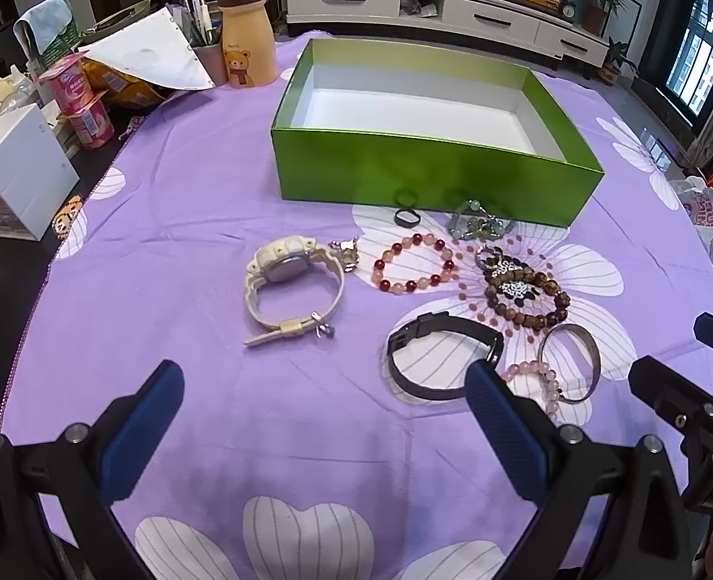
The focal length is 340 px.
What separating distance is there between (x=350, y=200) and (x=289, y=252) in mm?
94

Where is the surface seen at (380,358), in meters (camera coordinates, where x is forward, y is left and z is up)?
(0.218, -0.016, -0.044)

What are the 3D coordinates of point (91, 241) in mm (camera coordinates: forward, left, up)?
(245, 247, 41)

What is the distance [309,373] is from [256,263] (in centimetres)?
7.8

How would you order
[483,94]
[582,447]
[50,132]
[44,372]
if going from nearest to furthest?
[582,447], [44,372], [50,132], [483,94]

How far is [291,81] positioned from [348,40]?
0.131 metres

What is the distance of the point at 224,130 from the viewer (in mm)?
328

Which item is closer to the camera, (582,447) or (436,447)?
(582,447)

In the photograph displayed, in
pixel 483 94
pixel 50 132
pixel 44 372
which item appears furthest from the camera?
pixel 483 94

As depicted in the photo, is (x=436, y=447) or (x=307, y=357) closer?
(x=436, y=447)

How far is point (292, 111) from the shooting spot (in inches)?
10.70

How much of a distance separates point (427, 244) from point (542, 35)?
6.957 feet

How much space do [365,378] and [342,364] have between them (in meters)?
0.018

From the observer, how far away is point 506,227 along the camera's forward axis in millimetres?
279

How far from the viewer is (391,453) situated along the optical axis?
18.8cm

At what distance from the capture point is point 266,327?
0.696ft

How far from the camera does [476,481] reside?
180 millimetres

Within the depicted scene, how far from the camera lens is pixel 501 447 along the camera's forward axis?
86mm

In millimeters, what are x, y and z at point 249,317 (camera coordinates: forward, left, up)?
(225, 73, -19)

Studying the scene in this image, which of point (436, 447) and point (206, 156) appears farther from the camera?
point (206, 156)

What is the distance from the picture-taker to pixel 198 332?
0.216 m

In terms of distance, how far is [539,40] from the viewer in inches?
55.44

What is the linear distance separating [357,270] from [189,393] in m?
0.146
